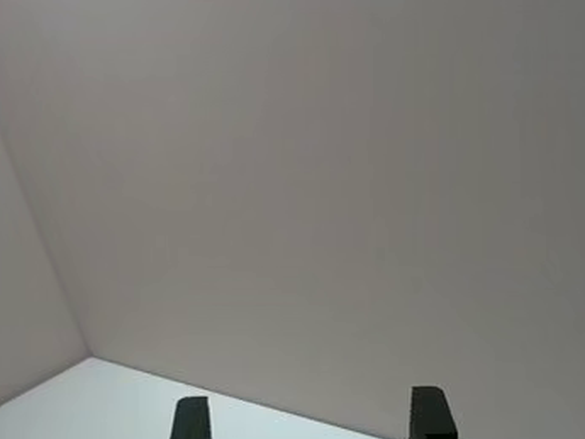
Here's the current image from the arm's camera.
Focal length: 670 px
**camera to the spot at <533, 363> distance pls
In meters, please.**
0.420m

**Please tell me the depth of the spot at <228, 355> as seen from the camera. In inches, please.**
27.0in

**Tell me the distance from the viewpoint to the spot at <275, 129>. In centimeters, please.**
50.4cm

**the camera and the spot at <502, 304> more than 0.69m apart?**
no

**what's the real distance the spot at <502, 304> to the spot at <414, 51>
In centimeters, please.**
16.5cm

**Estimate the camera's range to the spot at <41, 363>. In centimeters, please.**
87.9cm

